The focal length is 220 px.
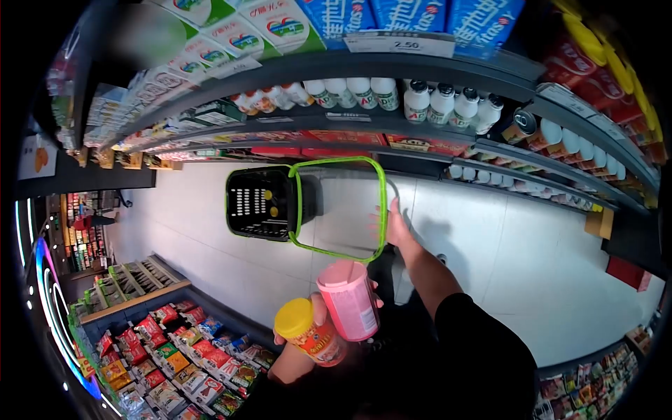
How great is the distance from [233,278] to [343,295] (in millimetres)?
1665

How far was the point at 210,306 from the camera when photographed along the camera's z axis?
5.433 ft

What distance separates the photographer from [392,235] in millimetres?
639

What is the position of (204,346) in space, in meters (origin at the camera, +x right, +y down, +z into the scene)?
(-1.128, 1.055, 1.199)

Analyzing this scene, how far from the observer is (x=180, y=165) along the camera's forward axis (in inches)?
66.81

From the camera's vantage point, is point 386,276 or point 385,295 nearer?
point 385,295

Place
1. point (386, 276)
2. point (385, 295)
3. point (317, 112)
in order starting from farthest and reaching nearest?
point (386, 276) > point (385, 295) > point (317, 112)

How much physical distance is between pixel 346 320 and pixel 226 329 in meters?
1.784

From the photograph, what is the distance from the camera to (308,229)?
1374 mm

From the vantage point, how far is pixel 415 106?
1.161ft

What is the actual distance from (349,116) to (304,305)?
1.282 feet

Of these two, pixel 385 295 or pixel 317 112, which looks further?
pixel 385 295

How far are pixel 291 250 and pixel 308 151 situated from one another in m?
0.750

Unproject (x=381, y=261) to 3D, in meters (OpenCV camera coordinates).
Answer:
(0.167, 0.226, 0.995)

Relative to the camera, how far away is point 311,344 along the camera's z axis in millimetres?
244

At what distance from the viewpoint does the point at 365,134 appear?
625 mm

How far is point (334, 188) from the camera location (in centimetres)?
130.3

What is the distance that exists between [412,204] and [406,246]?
2.202ft

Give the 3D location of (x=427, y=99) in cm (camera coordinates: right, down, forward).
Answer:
(14.9, -21.0, 33.5)

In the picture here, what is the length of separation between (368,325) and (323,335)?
6.2 centimetres

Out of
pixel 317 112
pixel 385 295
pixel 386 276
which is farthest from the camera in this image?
pixel 386 276

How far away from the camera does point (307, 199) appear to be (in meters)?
1.204
